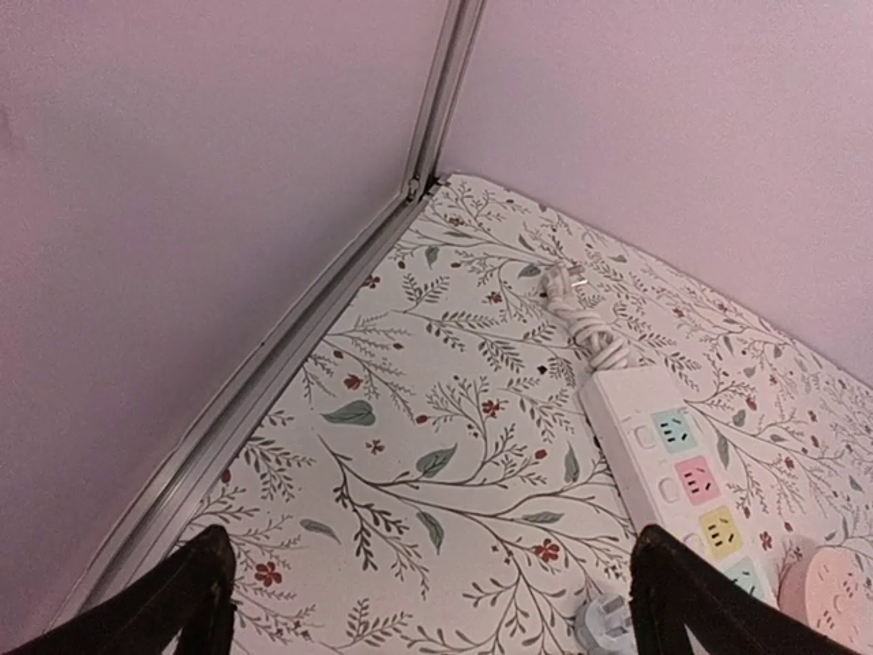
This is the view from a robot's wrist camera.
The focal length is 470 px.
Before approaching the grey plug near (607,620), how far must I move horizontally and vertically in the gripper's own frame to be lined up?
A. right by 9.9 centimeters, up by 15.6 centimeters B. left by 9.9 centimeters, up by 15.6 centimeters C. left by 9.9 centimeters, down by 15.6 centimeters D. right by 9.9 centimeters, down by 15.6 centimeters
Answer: D.
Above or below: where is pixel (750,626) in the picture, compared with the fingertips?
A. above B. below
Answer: B.
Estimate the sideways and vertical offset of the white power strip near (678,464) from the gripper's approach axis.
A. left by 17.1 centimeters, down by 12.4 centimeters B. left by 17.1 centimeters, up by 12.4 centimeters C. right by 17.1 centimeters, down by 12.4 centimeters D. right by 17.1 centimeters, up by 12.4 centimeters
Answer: C.
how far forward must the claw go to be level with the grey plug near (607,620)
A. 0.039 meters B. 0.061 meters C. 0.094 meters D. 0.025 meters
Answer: B.
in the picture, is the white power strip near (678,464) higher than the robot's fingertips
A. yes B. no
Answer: A.
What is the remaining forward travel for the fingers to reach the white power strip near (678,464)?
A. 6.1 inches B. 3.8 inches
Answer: A.
